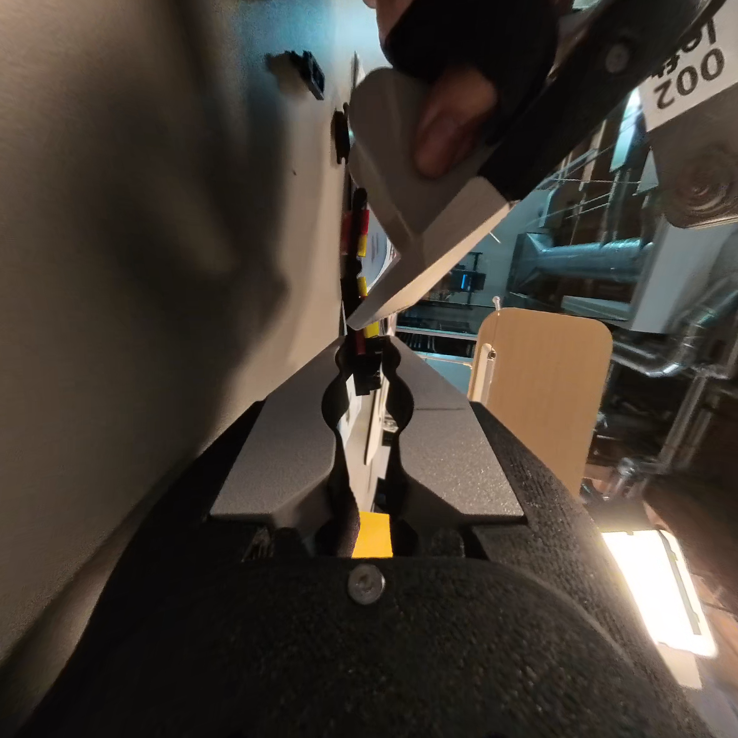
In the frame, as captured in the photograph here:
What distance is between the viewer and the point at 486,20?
0.254ft

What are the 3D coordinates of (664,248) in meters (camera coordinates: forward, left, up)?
(2.309, -2.200, 0.899)

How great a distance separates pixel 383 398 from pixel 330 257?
37.2 cm

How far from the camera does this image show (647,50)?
0.072 metres

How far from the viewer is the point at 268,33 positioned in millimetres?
91

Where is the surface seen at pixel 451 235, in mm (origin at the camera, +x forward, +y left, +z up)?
(96, -25, 41)

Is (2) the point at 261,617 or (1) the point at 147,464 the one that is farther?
(1) the point at 147,464

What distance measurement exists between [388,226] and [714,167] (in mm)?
128

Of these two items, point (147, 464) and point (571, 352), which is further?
point (571, 352)

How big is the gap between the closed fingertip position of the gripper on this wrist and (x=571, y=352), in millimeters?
487

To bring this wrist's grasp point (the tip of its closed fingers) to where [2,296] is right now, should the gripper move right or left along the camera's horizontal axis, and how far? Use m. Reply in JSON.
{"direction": "left", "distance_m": 0.051}

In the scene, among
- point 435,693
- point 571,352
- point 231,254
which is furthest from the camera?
point 571,352

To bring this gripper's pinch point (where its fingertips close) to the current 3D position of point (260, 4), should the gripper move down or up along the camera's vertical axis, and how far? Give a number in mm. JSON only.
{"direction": "up", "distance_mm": 88}

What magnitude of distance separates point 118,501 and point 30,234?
0.052 meters

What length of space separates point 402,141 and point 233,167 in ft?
0.166

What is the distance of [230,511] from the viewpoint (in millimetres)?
65

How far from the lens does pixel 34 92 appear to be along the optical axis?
0.043 metres

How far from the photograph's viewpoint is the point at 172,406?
0.252ft

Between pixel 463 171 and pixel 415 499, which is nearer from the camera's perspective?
pixel 415 499

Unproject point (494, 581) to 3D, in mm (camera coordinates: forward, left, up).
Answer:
(50, -20, -34)

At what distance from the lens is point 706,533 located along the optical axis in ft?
7.391

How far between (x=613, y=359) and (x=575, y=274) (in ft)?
6.486

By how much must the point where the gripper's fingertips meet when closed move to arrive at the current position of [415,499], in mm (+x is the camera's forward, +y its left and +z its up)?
(-84, -11, -43)

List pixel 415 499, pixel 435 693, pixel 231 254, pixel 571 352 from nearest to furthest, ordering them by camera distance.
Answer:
pixel 435 693 → pixel 415 499 → pixel 231 254 → pixel 571 352

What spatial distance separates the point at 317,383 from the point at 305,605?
0.064m

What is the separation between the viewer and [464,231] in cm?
9.5

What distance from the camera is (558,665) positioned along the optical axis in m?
0.042
